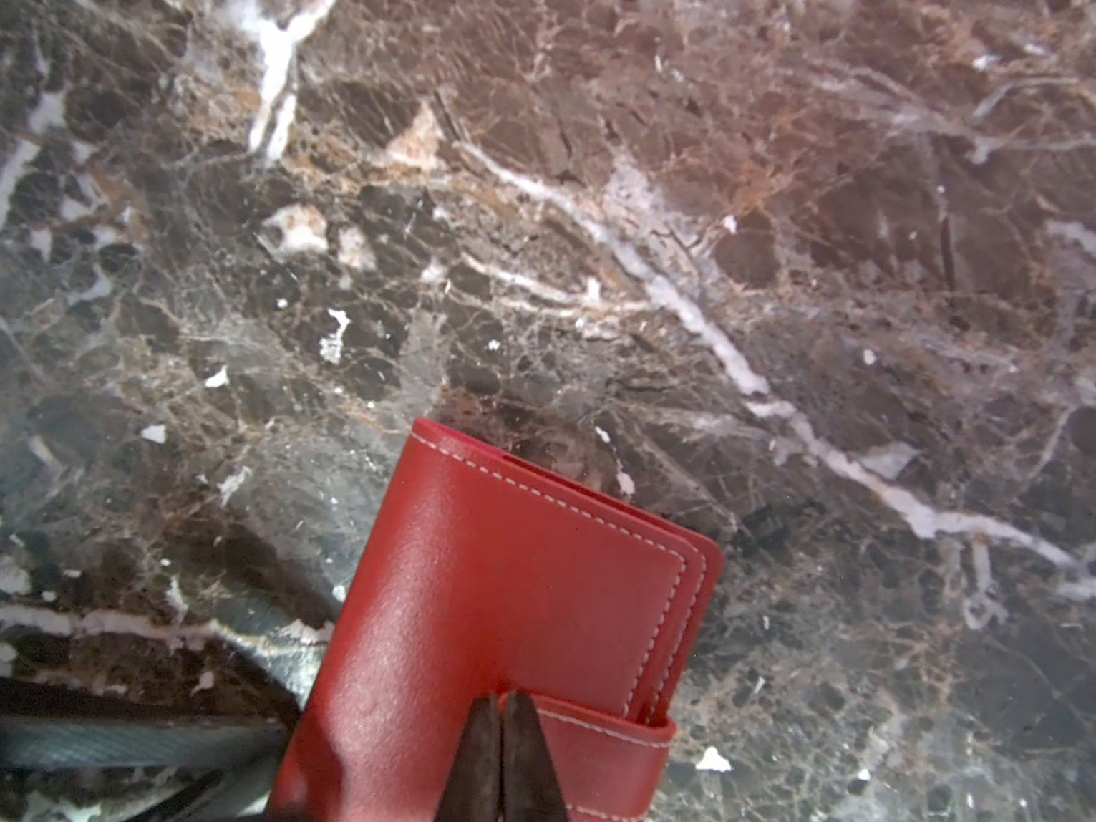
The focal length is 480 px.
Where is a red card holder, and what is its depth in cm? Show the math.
Position in the image: (523, 583)
Edges: (338, 625), (668, 751)
Span in pixels = √((668 − 338)² + (751 − 625)²) = 353 px
Actual span ≈ 7.7 cm
Distance = focal length × actual span / span in pixels = 480 × 7.7 / 353 = 10.5 cm
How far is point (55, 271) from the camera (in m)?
0.120
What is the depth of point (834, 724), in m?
0.123
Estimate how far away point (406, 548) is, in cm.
10.3
